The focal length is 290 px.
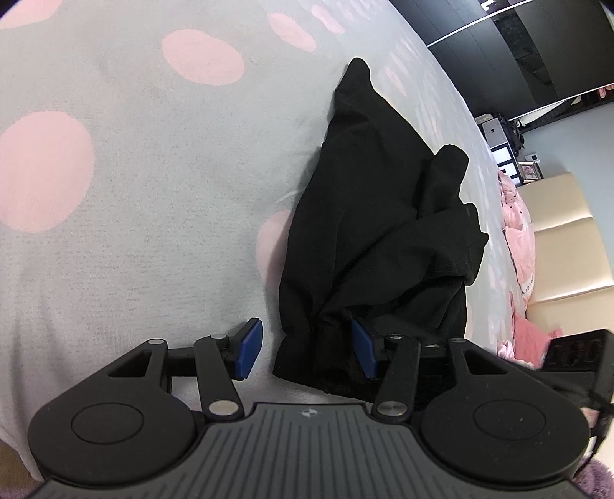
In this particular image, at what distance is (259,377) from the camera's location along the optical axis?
0.135m

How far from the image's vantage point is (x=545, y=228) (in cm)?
115.3

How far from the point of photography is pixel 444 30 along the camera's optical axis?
1403mm

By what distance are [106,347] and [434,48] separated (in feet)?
7.726

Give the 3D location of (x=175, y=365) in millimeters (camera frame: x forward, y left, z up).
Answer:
(81, 46, -37)

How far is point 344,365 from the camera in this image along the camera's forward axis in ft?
0.488

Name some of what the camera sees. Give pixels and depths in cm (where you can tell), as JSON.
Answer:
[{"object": "dark wardrobe", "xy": [518, 50]}, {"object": "black garment", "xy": [376, 238], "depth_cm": 19.6}, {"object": "cream headboard", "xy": [568, 261]}]

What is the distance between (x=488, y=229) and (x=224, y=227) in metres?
0.687

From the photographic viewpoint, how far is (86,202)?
0.091 m

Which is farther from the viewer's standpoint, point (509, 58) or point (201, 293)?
point (509, 58)

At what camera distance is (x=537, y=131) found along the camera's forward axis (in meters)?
1.620

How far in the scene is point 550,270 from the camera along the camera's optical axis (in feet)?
3.357

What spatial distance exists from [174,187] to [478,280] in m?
0.487

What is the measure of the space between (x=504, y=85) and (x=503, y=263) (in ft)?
5.892

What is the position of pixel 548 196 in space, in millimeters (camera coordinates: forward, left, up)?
(1225, -1387, 340)

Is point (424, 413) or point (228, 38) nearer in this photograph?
point (424, 413)

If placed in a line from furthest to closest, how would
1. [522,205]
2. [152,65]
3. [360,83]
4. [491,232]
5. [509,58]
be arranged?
1. [509,58]
2. [522,205]
3. [491,232]
4. [360,83]
5. [152,65]

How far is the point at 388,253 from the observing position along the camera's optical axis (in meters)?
0.180
